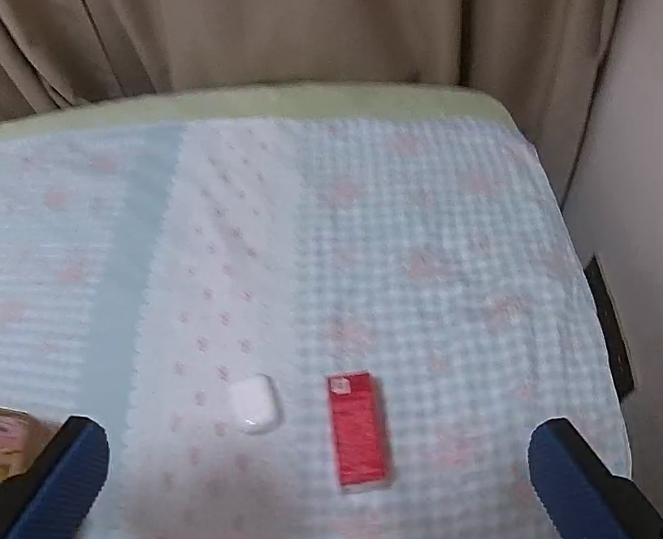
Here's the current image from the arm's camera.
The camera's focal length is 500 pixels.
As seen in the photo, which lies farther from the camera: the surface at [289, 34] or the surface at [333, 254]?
the surface at [289, 34]

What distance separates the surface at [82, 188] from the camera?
0.59 metres

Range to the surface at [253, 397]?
0.42 metres

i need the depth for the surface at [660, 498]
0.46 metres

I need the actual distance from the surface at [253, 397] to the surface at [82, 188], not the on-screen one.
0.38 metres

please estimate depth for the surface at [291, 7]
0.64 metres

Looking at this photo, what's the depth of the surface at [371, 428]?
0.37 metres

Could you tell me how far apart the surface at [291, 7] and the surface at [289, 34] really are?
0.05 metres

